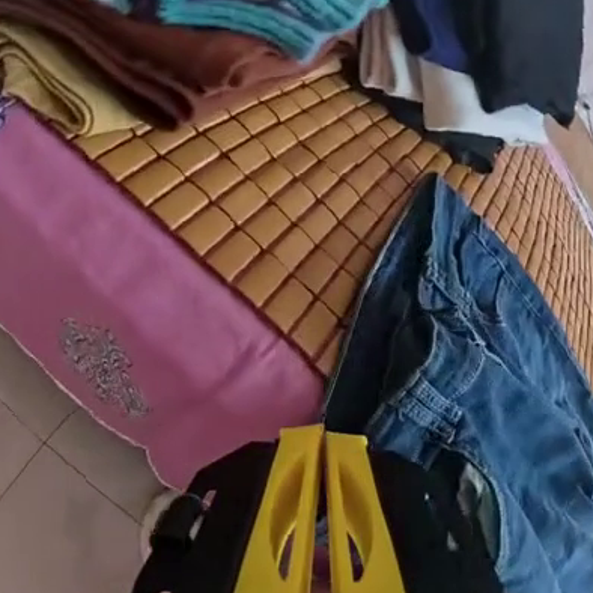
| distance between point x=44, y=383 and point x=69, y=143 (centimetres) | 52 |
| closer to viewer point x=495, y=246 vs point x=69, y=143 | point x=69, y=143 |
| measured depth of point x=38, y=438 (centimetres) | 58 |
